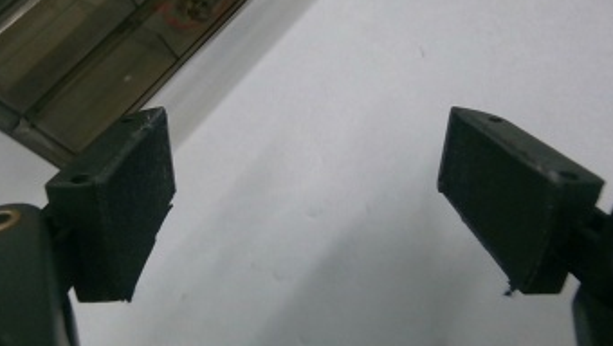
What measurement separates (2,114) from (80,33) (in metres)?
0.047

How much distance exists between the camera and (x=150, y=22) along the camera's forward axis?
0.186 metres

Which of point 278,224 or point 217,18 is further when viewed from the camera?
point 217,18

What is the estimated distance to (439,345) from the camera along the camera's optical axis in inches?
4.15

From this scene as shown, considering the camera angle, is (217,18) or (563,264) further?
(217,18)

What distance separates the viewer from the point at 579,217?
0.075m

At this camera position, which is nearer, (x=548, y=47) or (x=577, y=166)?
(x=577, y=166)

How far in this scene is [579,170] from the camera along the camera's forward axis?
0.075 m

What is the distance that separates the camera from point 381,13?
6.99 inches

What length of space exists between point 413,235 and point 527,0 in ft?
0.348

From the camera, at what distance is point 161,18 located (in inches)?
7.47

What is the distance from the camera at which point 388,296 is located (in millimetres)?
115

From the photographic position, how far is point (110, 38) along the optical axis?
0.176 meters

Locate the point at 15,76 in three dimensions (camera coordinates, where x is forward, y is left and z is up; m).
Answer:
(0.155, 0.122, 0.040)

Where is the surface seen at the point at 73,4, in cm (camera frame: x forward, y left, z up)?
(15.9, 10.0, 7.2)

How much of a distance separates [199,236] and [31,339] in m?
0.102

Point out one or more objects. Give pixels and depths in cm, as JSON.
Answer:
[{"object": "box", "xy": [98, 31], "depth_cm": 17.1}]

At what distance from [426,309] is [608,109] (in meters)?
0.083
